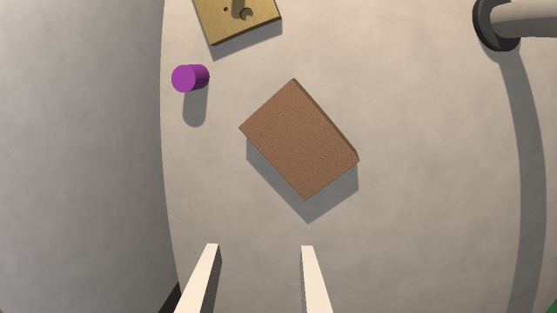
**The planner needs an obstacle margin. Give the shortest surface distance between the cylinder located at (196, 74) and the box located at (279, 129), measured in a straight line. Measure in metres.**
Approx. 0.081 meters.

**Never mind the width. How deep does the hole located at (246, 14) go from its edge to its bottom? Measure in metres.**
Approx. 0.010 meters.

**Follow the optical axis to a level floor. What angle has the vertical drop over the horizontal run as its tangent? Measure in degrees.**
Approx. 69°.

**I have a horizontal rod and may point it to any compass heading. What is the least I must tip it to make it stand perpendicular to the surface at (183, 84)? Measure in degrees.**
Approx. 90°.

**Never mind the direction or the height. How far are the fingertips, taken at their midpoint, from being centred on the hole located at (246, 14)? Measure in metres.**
Approx. 0.179 meters.

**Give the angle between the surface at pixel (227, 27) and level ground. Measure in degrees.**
Approx. 0°.

